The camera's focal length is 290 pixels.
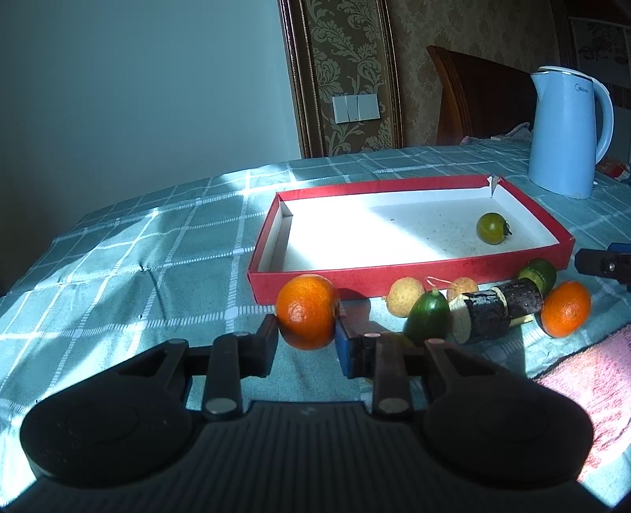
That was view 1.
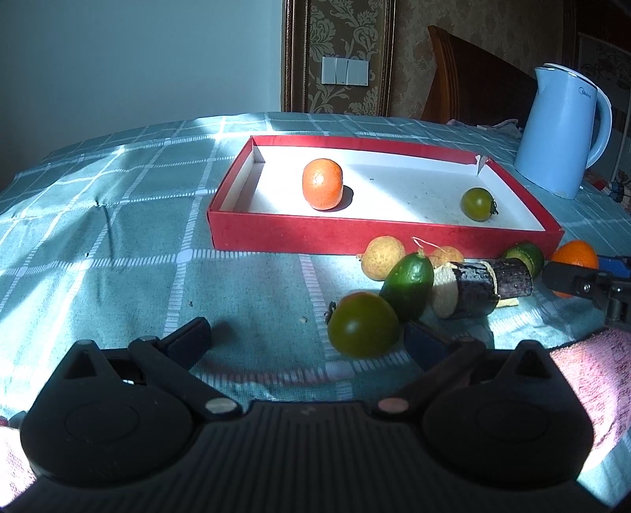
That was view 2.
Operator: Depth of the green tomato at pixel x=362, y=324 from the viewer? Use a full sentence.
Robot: The green tomato at pixel x=362, y=324 appears at a camera distance of 13.1 cm.
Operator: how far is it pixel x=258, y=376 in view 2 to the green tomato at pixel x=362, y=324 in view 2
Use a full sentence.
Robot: The distance of pixel x=258, y=376 in view 2 from the green tomato at pixel x=362, y=324 in view 2 is about 5.6 cm.
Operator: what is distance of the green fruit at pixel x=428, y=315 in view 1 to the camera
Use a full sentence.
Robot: The green fruit at pixel x=428, y=315 in view 1 is at a depth of 17.4 cm.
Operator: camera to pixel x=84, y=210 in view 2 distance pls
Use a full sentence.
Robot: From the lens, pixel x=84, y=210 in view 2 is about 25.6 cm away.
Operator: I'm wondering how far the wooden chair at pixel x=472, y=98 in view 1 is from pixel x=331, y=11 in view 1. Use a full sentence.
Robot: The real-world distance between pixel x=331, y=11 in view 1 and the wooden chair at pixel x=472, y=98 in view 1 is approximately 69.3 cm.
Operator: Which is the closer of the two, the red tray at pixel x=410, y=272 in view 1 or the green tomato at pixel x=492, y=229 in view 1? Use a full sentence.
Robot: Between the red tray at pixel x=410, y=272 in view 1 and the green tomato at pixel x=492, y=229 in view 1, the one closer to the camera is the red tray.
